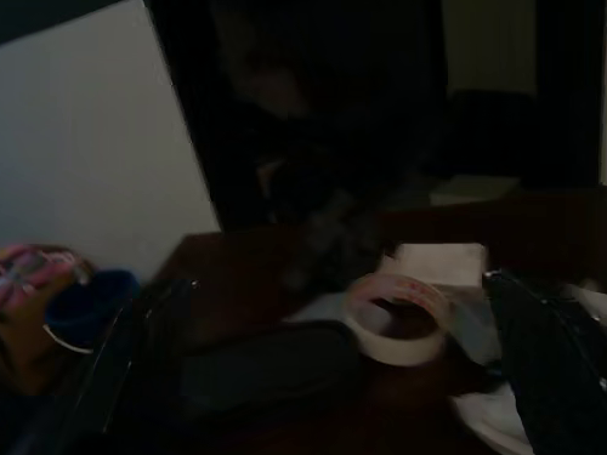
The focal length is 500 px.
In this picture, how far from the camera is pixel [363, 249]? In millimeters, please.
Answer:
Its depth is about 513 millimeters.
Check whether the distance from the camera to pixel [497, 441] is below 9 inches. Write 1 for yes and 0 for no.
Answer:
0
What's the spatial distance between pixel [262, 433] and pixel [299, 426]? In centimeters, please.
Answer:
~2.7 centimeters
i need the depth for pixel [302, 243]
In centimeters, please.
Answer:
It's 48.8 centimeters away.
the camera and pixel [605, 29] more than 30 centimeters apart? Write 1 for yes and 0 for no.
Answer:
1
